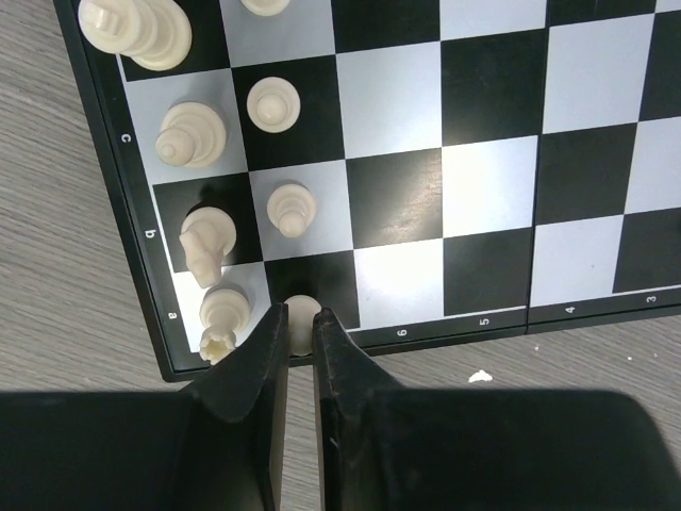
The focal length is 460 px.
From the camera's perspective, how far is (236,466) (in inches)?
2.07

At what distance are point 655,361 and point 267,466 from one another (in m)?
0.203

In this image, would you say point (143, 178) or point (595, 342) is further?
point (595, 342)

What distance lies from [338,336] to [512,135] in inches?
3.55

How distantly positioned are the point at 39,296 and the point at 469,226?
0.540ft

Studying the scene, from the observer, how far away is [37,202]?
159 mm

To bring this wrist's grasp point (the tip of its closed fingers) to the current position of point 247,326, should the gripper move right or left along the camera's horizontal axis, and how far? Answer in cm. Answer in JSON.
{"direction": "left", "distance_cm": 2.0}

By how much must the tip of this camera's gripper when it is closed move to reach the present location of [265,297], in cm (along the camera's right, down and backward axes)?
(-1.4, -0.5, -1.6)

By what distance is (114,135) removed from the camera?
5.48 inches

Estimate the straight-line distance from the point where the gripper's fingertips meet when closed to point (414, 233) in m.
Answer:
0.049

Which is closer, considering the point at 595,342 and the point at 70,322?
the point at 70,322

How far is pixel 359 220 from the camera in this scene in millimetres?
158

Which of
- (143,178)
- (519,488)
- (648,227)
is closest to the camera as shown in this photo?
(519,488)

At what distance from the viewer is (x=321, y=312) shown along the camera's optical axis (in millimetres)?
135

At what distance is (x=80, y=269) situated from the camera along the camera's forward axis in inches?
6.67

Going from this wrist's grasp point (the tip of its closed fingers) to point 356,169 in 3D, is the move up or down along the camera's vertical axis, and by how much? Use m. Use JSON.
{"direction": "up", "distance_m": 0.048}

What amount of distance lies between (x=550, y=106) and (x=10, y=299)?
0.680 ft

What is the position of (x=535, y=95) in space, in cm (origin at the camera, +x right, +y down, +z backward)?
(6.1, -5.0, -14.9)

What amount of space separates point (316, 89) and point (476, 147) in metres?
0.055

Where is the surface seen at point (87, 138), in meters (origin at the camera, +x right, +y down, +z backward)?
(-0.087, -0.040, -0.153)

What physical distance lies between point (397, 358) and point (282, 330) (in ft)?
0.296

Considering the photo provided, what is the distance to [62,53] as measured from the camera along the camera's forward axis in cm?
14.3

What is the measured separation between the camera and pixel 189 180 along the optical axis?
0.146m

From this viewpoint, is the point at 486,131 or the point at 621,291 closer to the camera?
the point at 486,131

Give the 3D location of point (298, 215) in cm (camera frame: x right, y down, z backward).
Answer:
(-1.4, -1.3, -14.6)

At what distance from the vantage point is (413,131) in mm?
149

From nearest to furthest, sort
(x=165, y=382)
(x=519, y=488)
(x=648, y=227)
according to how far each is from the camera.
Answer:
1. (x=519, y=488)
2. (x=648, y=227)
3. (x=165, y=382)
